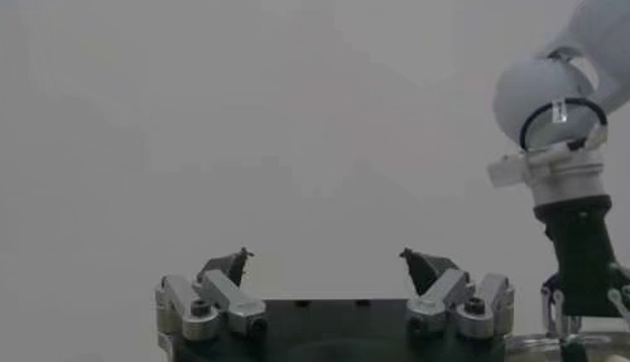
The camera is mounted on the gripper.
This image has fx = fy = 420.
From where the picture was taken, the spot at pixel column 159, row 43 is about 65.7cm away.
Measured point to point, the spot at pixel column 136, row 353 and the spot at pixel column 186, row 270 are 14.7cm apart.
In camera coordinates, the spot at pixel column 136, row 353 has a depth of 64.7cm.
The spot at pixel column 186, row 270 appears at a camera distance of 65.8cm.
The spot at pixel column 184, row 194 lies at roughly 65.9cm from the camera.
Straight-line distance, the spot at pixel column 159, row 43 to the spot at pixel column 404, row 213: 48.8cm.
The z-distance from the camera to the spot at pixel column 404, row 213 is 69.6cm.
